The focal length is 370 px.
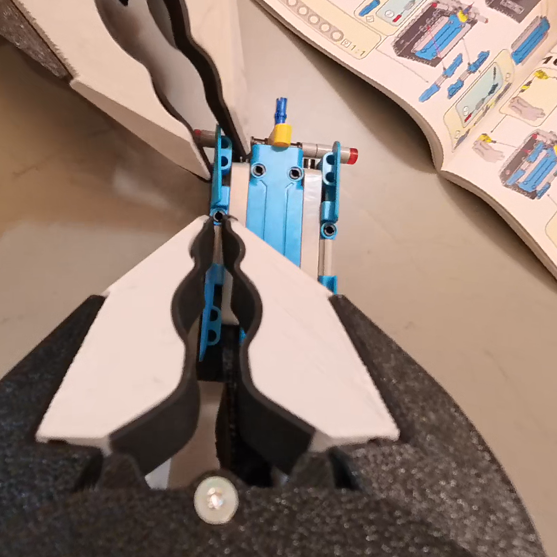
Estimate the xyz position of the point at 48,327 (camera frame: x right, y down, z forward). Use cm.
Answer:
(-11.6, 2.4, 17.0)

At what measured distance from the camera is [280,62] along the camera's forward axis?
0.685ft

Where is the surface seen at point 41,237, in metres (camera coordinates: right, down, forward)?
(-0.121, -0.021, 0.171)

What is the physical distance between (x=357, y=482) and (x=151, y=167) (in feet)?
0.57

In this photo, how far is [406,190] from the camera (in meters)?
0.22

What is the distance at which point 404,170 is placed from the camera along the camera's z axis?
224 millimetres

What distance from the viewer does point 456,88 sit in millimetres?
210

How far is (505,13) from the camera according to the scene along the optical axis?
22.0 cm

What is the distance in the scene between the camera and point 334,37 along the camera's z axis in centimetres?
20.8

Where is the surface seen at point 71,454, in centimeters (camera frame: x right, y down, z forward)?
(-3.4, 2.9, 5.7)

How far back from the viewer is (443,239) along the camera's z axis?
0.745ft

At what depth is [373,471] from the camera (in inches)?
2.48

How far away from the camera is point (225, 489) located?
5.5 cm

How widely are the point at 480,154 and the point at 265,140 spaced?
130 millimetres
